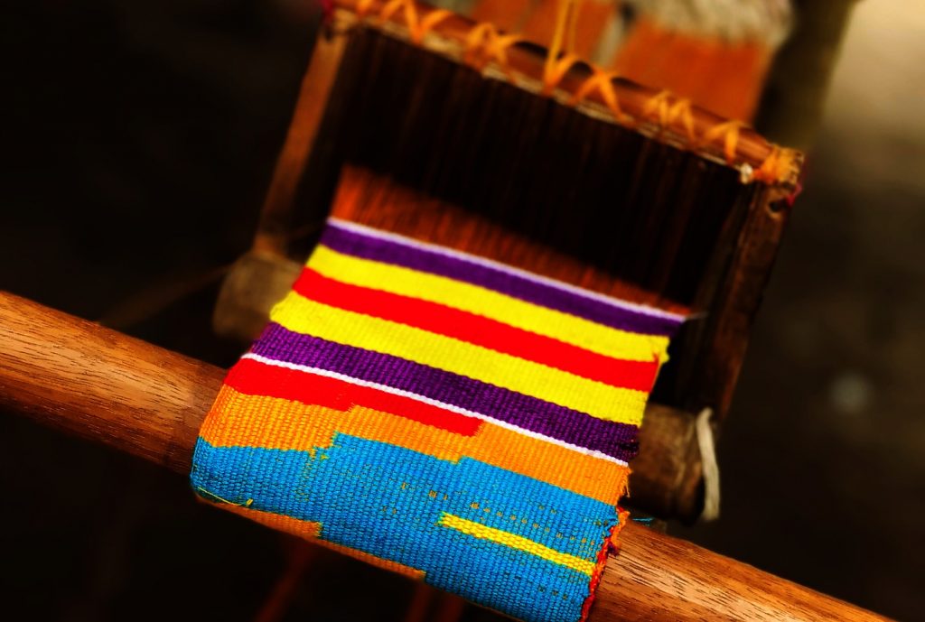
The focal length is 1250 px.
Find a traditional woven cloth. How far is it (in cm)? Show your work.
Pixel: (439, 419)
Edges: (225, 385), (631, 452)
Apparent size = sqrt((631 - 225)**2 + (452 - 385)**2) = 411 px
Real size ~ 10.0 cm
Depth = focal length * real size / apparent size = 1250 * 10.0 / 411 = 30.4 cm
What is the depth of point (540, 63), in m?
0.351
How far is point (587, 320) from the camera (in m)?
0.352
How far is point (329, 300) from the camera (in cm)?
33.7
